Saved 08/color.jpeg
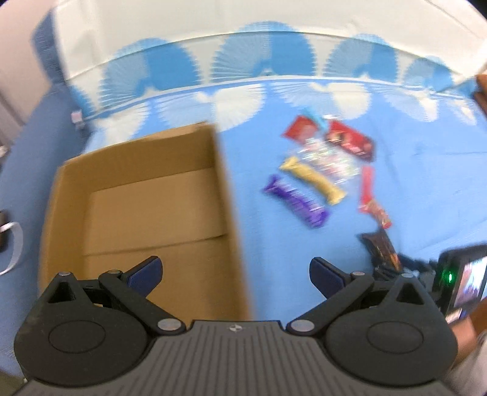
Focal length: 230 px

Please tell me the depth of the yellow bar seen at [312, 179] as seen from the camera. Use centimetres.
About 38.7 centimetres

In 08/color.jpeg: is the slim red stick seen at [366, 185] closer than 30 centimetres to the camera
Nope

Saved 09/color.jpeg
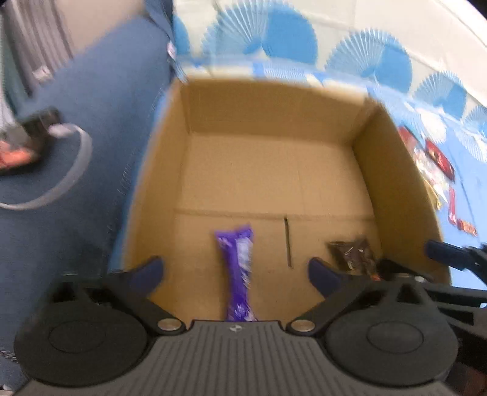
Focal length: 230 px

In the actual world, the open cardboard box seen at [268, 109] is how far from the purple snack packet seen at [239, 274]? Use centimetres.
About 20.4 centimetres

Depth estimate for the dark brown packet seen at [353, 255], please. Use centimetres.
About 23.3 centimetres

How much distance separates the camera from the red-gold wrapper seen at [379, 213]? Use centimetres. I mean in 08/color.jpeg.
About 36.1 centimetres

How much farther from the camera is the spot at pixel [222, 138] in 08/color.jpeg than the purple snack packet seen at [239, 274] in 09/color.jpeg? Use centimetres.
23.8 centimetres

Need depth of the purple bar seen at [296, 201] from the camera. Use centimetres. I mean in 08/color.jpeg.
About 37.9 centimetres

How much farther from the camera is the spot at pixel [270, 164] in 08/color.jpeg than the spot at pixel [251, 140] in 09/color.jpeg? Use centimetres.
10.3 centimetres

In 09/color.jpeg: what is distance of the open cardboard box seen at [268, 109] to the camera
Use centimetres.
About 27.6 centimetres

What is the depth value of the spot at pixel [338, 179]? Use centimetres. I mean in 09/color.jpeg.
About 29.8 centimetres

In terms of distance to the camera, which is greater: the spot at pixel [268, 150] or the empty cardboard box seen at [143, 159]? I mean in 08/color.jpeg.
The spot at pixel [268, 150]

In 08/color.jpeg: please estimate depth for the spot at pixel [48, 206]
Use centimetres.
About 32.8 centimetres

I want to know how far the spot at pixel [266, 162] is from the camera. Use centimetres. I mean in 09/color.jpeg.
About 30.5 centimetres

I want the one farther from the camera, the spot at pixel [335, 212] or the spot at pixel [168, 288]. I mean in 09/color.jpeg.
The spot at pixel [335, 212]

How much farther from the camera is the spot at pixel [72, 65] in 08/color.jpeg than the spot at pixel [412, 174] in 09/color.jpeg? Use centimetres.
15.4 centimetres

